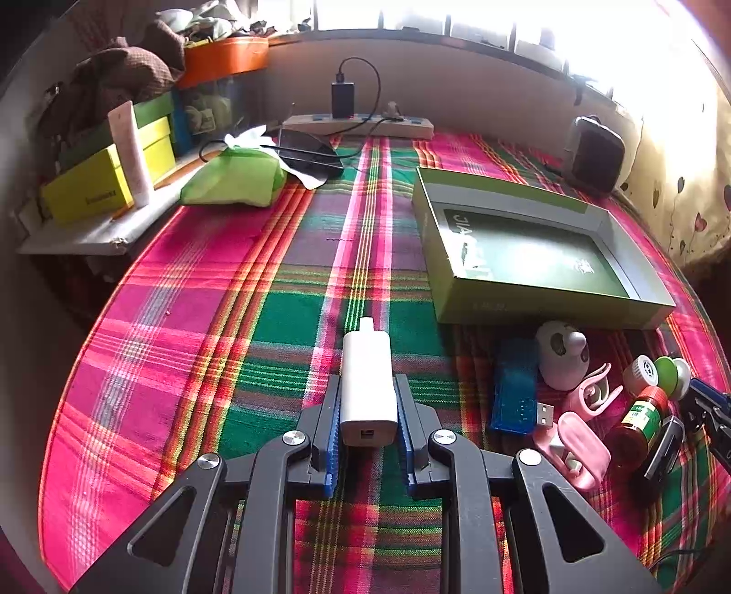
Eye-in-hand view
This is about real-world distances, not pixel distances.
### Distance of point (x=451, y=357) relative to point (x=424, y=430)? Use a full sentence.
The distance separating point (x=424, y=430) and point (x=451, y=357) is roughly 7.1 centimetres.

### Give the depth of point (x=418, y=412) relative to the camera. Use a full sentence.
The distance from the camera to point (x=418, y=412) is 8.8 centimetres.

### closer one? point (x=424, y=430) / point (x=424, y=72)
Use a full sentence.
Weighing point (x=424, y=430) against point (x=424, y=72) for camera distance, the nearer is point (x=424, y=430).

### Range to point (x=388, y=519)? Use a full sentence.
Along the camera's viewing axis, point (x=388, y=519) is 9.2 centimetres out.

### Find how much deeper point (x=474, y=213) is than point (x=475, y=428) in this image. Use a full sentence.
Measured from the camera, point (x=474, y=213) sits behind point (x=475, y=428) by 11.7 centimetres.

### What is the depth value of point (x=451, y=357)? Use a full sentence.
Point (x=451, y=357) is at a depth of 14.4 centimetres.

